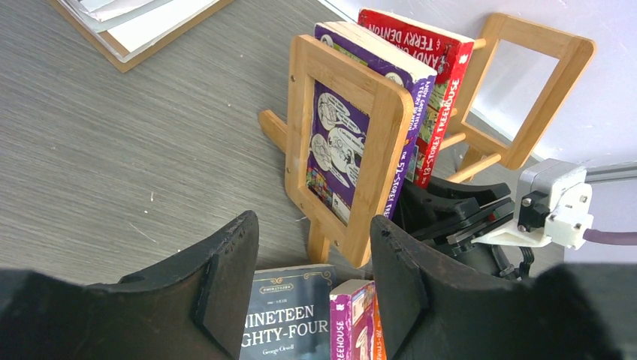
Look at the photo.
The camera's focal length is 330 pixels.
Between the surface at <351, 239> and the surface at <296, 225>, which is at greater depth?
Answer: the surface at <296, 225>
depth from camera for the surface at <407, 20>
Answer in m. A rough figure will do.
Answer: around 0.27 metres
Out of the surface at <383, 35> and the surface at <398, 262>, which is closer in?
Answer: the surface at <398, 262>
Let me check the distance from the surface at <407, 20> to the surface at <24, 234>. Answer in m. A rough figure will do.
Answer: around 0.40 metres
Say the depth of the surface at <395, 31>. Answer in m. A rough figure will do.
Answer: around 0.28 metres
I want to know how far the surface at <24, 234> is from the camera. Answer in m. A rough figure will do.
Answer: around 0.30 metres
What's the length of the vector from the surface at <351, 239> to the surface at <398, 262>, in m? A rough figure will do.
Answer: around 0.24 metres
